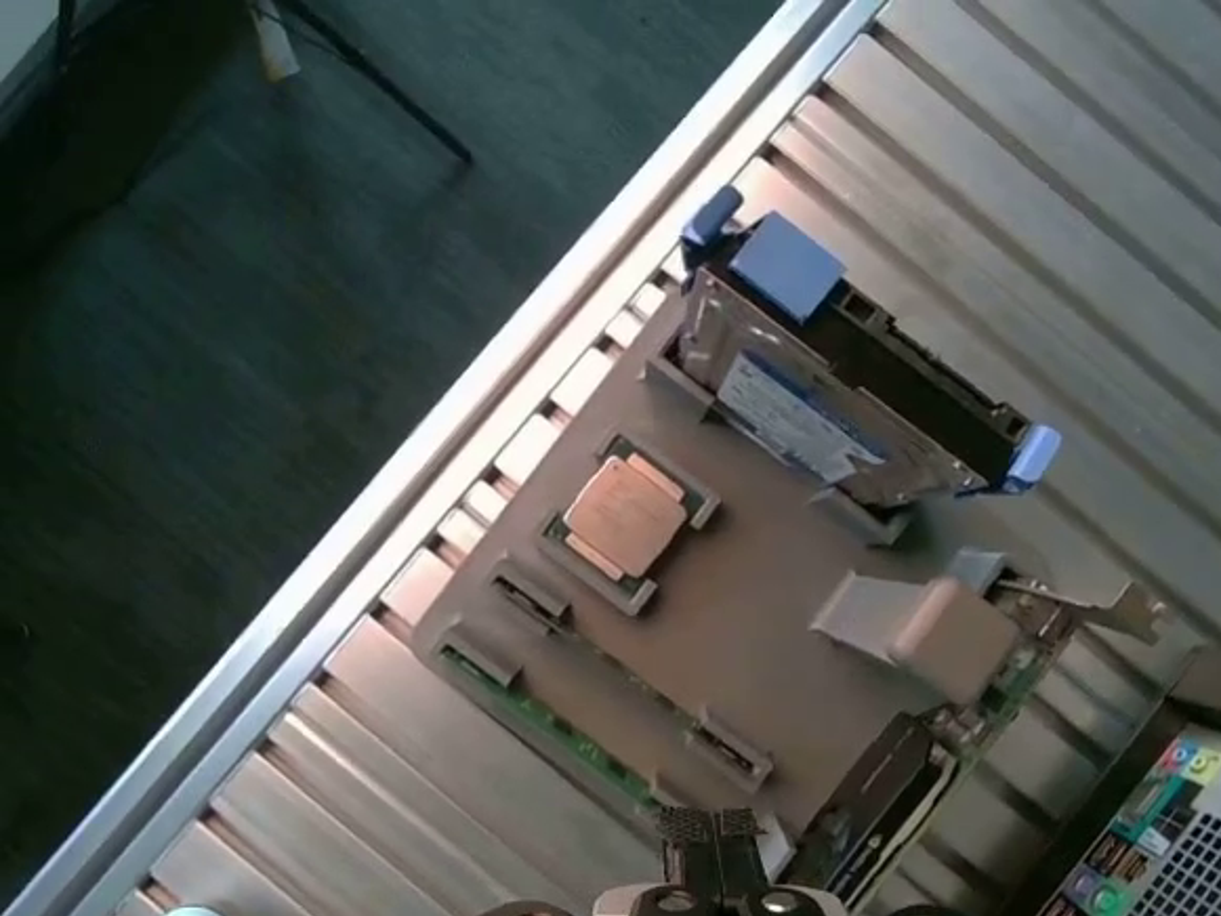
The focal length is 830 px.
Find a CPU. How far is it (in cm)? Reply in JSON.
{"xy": [627, 515], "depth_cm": 35.8}
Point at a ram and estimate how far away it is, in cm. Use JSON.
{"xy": [551, 732], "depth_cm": 34.4}
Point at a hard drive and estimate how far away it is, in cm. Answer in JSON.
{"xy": [810, 410], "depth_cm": 27.2}
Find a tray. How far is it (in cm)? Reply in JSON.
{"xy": [736, 650], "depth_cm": 37.1}
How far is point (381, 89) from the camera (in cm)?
115.3
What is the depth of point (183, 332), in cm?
122.8
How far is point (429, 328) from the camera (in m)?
1.238
